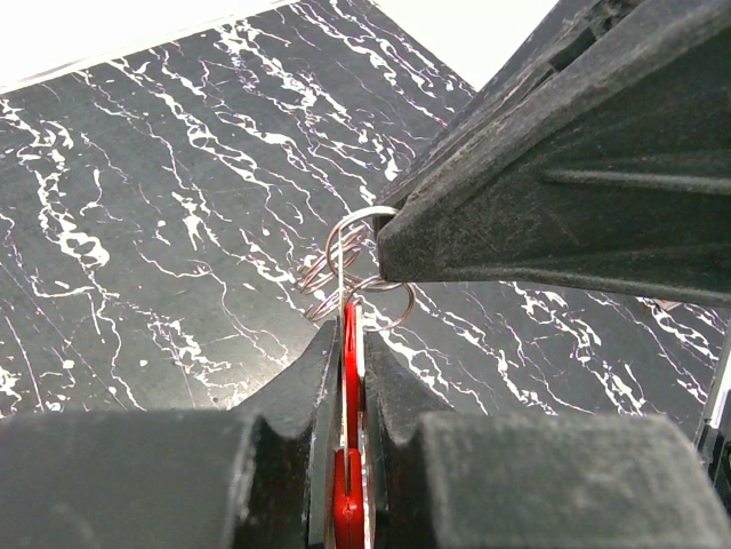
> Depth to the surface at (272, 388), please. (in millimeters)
89 millimeters.
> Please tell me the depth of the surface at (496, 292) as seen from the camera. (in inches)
18.4 inches.
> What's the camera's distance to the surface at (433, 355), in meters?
0.408 meters.
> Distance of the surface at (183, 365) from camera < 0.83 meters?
Yes.
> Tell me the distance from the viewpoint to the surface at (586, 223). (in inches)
3.2 inches.
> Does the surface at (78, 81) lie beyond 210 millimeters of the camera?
Yes.
